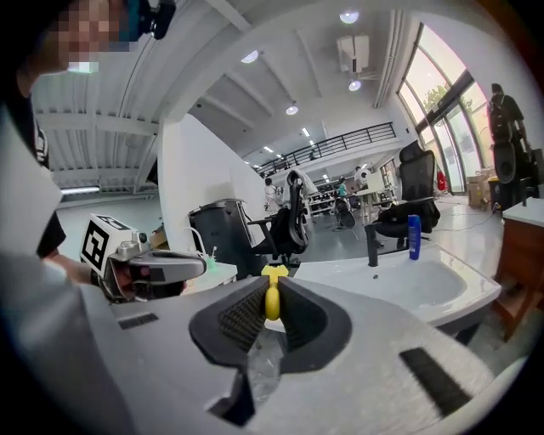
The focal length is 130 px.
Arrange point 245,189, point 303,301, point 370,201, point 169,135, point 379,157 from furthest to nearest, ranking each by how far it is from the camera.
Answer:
point 379,157
point 245,189
point 370,201
point 169,135
point 303,301

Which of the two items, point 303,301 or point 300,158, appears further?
point 300,158

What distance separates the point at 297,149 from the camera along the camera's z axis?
6224 mm

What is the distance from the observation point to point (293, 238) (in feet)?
3.894

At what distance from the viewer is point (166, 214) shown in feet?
3.994

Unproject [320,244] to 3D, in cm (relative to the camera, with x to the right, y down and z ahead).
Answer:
(90.7, 62.1, 237.5)

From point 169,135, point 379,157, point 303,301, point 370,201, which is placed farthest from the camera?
point 379,157

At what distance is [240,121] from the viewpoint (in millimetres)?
4929

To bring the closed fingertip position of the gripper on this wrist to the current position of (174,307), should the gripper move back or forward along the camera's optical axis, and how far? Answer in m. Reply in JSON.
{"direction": "back", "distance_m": 0.062}

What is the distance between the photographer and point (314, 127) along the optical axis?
5241 mm

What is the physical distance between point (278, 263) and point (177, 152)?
197.6cm

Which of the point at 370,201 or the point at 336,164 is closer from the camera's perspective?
the point at 370,201

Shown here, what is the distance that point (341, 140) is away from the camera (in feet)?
16.314

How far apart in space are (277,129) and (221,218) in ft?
18.967

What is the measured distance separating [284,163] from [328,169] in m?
2.266

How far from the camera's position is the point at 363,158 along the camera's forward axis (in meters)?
4.952

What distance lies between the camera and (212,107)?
3.717 meters

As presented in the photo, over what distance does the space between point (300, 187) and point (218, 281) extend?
3.611ft

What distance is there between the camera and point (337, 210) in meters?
3.224

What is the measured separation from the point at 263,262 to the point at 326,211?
16.072 feet

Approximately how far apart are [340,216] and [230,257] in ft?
9.618

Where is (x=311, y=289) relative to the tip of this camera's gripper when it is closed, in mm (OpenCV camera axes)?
(32, -1, -29)

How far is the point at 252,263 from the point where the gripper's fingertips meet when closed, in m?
1.546

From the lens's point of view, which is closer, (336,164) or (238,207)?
(238,207)

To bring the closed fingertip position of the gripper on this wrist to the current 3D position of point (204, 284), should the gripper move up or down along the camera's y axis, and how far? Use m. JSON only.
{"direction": "down", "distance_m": 0.350}

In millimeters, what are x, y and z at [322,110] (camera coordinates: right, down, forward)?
(2147, -4569, 4608)

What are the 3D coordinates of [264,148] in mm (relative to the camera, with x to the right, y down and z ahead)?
(-519, -3403, 6280)
